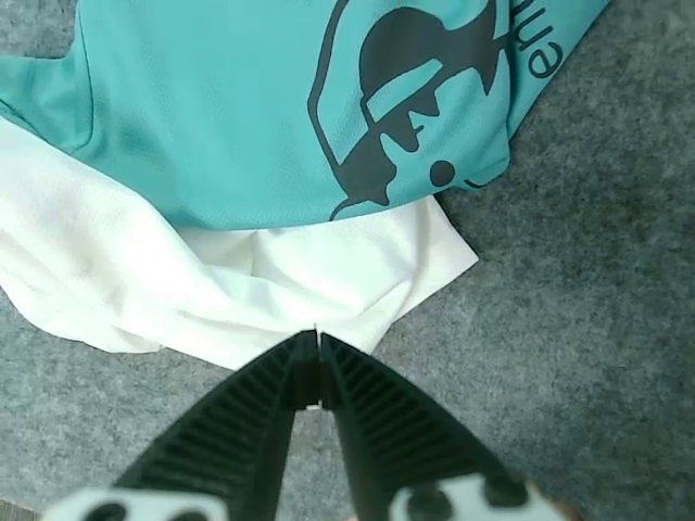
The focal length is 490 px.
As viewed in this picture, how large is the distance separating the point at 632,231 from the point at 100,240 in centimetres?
20.7

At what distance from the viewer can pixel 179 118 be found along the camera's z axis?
0.613 ft

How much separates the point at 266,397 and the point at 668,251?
0.183m

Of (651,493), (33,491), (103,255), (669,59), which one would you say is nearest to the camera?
(103,255)

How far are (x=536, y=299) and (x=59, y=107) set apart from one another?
8.38 inches

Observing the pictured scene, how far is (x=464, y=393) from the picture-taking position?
219 mm

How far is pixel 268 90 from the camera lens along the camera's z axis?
182mm

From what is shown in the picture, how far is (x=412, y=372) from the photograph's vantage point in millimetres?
221

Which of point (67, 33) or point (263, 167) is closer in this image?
point (263, 167)

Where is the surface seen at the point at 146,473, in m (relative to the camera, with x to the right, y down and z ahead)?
(-0.034, 0.036, 0.083)

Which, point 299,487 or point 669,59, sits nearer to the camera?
point 669,59

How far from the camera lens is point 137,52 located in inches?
7.24

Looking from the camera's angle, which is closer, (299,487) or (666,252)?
(666,252)

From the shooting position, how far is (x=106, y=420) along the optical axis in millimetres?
243

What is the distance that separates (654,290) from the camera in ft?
0.675

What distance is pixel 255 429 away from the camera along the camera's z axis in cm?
9.5

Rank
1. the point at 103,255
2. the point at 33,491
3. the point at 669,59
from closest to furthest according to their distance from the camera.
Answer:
the point at 103,255
the point at 669,59
the point at 33,491

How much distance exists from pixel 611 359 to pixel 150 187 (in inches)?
7.96

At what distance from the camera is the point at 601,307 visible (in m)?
0.209

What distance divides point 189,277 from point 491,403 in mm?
140

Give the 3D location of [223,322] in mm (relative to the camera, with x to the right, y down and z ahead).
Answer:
(-47, 24, 189)

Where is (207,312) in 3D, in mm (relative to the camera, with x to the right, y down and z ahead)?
(-51, 19, 183)

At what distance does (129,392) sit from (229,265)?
0.309ft
